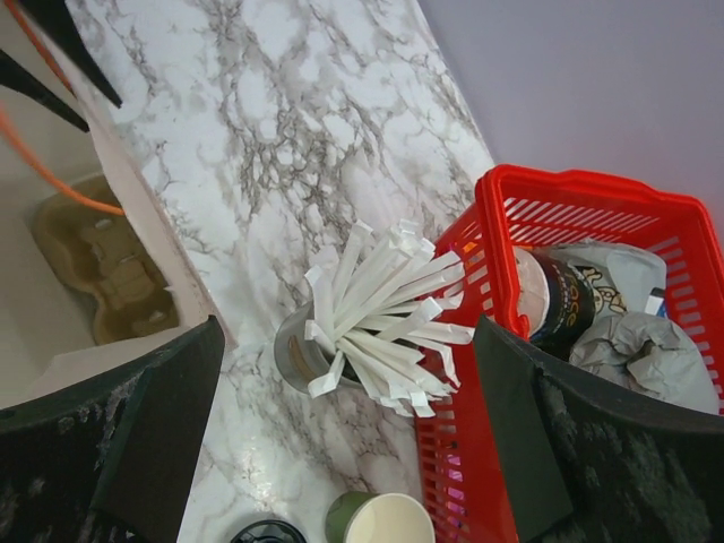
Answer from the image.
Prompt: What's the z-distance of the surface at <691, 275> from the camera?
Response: 509 mm.

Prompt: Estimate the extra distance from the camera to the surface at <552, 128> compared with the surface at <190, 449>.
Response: 521 mm.

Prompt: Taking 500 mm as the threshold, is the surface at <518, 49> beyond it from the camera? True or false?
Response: True.

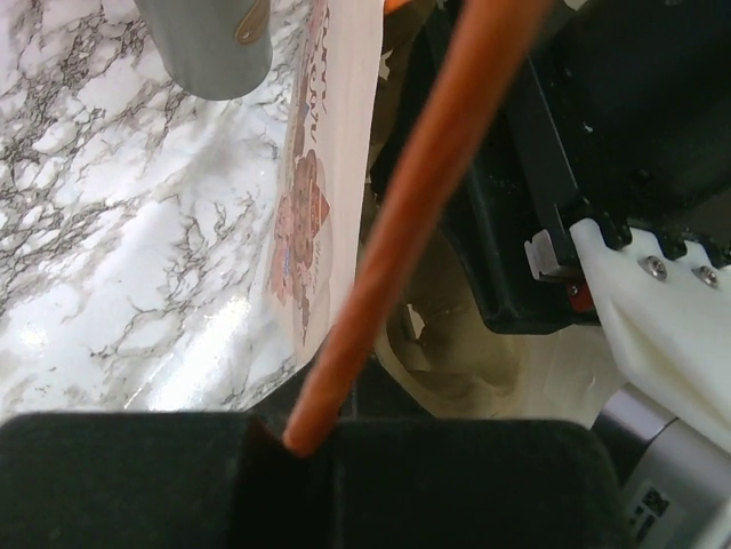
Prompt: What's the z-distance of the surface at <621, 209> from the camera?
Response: 90 mm.

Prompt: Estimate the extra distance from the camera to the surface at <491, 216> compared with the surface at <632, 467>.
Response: 32 mm.

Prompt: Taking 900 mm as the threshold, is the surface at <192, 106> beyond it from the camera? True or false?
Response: False.

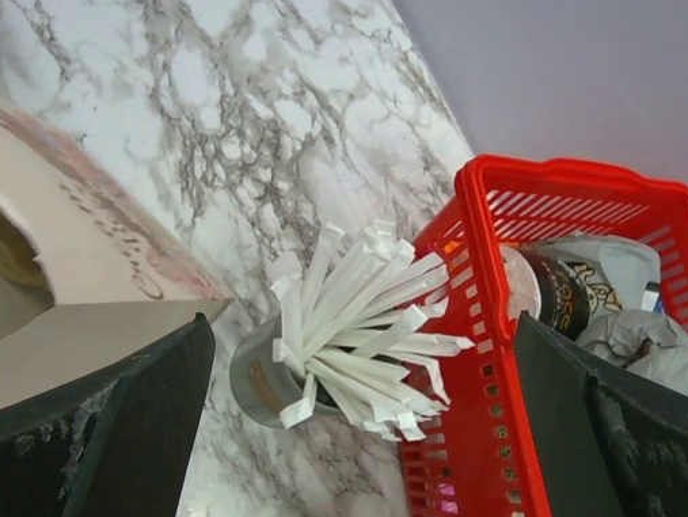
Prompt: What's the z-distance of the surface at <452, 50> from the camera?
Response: 763 mm.

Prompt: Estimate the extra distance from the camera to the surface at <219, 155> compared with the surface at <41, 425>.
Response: 521 mm.

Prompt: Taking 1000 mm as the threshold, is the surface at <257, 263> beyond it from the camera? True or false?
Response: False.

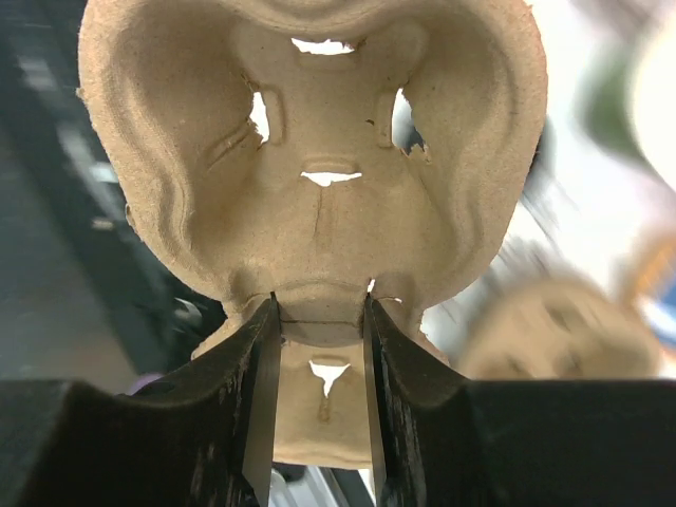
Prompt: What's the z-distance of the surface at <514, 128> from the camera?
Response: 89 mm.

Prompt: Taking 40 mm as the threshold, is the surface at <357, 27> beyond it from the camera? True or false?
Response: True.

